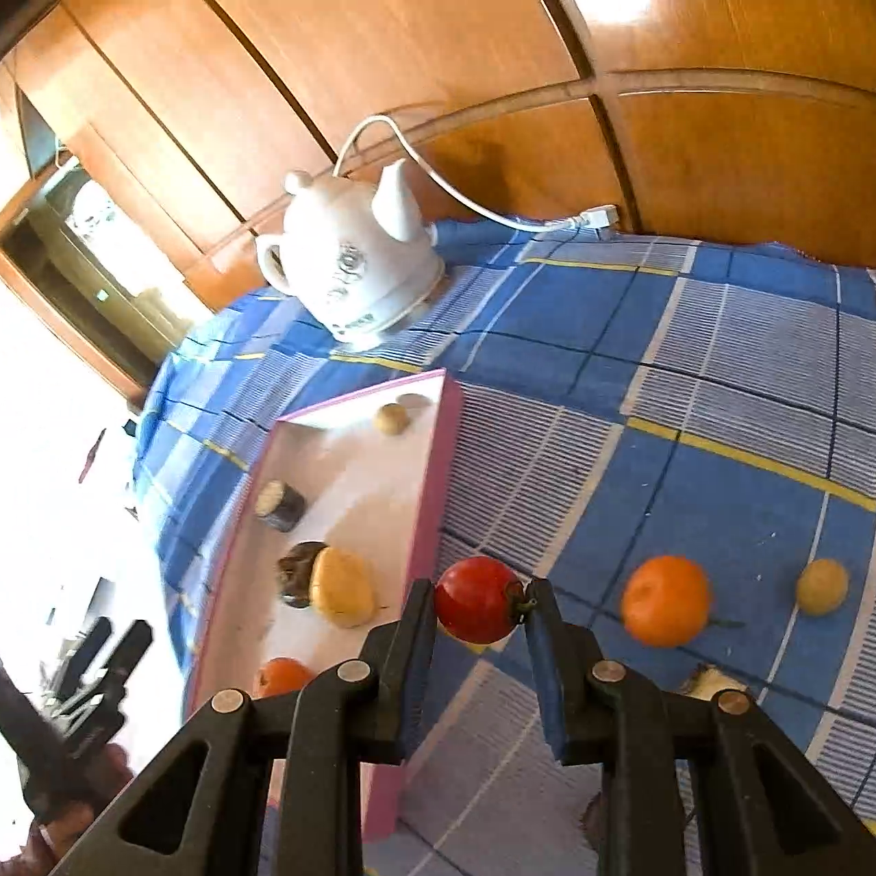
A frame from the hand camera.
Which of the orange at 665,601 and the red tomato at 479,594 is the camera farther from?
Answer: orange
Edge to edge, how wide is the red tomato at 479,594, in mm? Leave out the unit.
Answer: 23
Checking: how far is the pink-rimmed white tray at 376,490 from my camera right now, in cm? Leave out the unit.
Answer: 29.2
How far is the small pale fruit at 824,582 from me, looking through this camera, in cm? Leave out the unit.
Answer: 13.6
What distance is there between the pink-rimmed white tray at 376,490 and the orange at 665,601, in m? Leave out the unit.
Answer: 0.207
